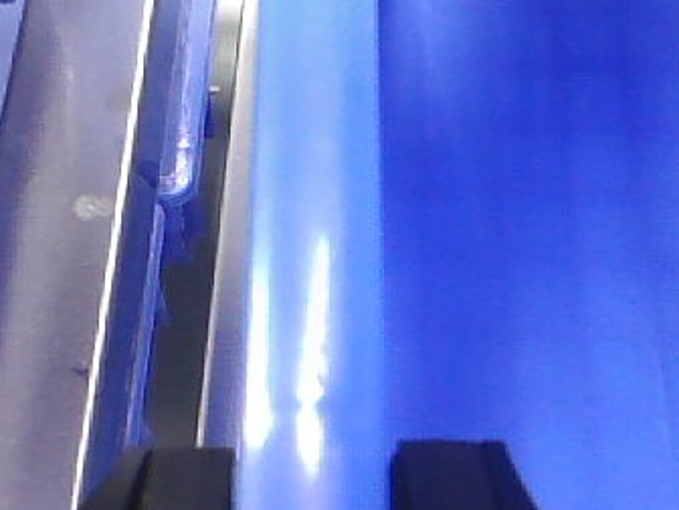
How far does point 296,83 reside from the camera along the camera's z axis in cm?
13.5

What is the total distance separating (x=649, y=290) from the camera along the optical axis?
28.1 cm

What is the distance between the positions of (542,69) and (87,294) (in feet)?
0.496

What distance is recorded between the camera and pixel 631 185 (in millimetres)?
293

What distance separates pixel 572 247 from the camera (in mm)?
285

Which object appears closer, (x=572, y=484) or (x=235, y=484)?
(x=235, y=484)

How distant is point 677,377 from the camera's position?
10.72 inches

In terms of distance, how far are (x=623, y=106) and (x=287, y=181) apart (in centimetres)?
19.9

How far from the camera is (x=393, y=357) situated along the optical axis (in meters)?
0.269

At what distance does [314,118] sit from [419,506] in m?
0.056

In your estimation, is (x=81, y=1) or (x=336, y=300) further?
(x=81, y=1)

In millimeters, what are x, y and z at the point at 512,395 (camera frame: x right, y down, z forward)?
(45, 37, 267)

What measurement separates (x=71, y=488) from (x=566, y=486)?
0.123 metres

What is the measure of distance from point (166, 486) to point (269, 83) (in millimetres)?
58

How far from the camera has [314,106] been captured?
0.438ft

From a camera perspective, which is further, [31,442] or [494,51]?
[494,51]

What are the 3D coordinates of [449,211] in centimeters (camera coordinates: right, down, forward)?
(3.2, -1.3, 28.8)

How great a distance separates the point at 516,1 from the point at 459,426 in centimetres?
13.5

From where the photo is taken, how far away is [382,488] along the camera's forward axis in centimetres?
10.2

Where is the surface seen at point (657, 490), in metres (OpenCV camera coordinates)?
(0.080, 0.060, 0.260)

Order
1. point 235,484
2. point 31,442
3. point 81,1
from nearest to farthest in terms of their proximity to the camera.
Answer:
point 235,484 < point 31,442 < point 81,1

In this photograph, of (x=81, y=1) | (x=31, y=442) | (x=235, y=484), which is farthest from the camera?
(x=81, y=1)

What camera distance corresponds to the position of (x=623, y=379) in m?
0.271
